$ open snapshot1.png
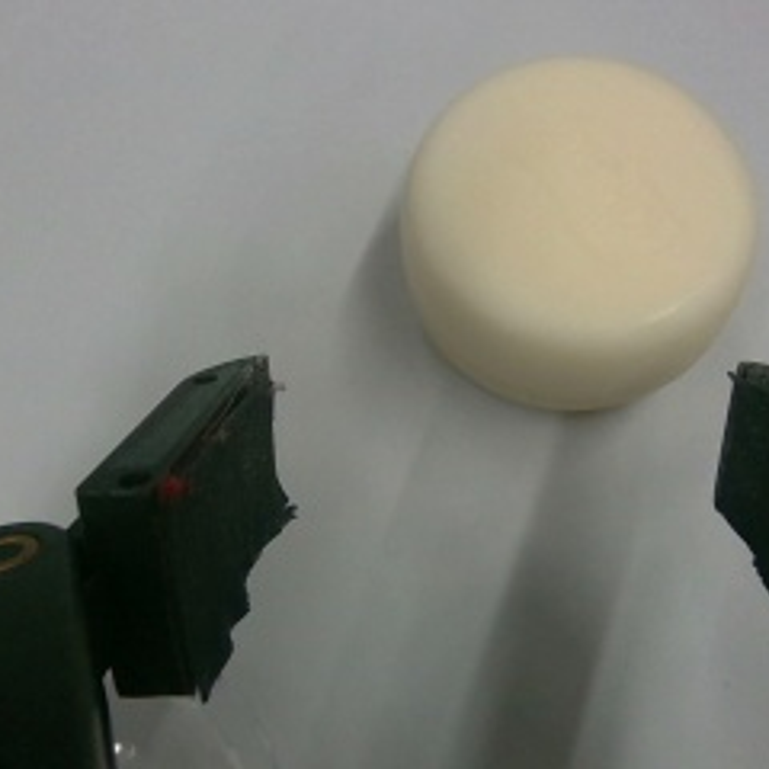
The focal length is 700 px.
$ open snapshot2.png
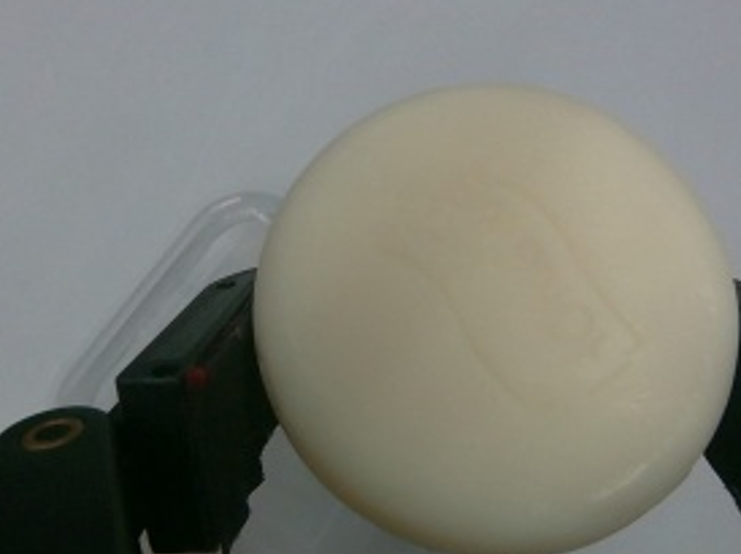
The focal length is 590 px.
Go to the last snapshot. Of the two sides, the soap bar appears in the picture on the right.
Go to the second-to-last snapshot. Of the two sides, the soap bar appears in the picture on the right.
